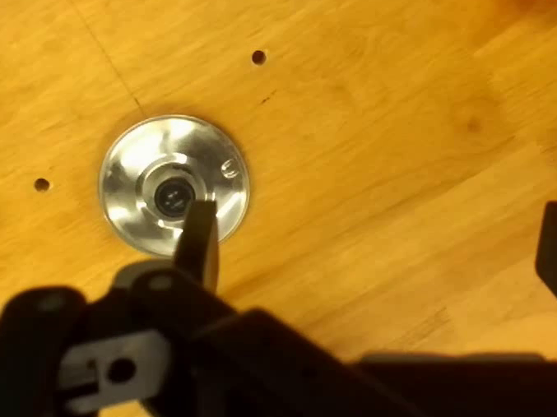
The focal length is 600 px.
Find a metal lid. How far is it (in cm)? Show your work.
Position in the image: (173, 164)
Endpoints: (101, 205), (243, 161)
Apparent size = √((243 - 101)² + (205 - 161)²) = 149 px
Actual size ≈ 9.4 cm
Distance = focal length · actual size / apparent size = 600 · 9.4 / 149 = 37.9 cm
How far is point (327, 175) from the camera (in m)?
0.403
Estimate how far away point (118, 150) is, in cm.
37.6
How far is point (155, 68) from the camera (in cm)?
37.4
